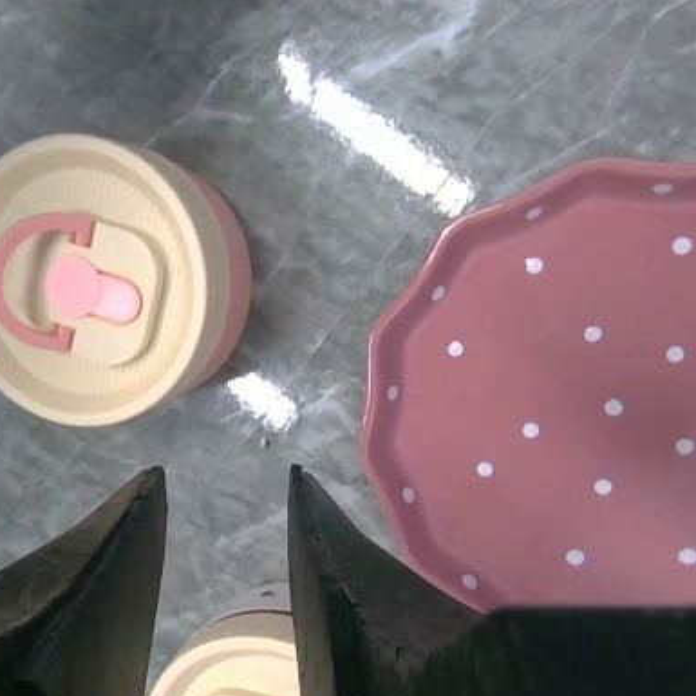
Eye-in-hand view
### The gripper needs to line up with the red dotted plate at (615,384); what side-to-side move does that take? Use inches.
right: 5.8 in

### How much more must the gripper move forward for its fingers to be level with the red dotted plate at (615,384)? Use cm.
~10.1 cm

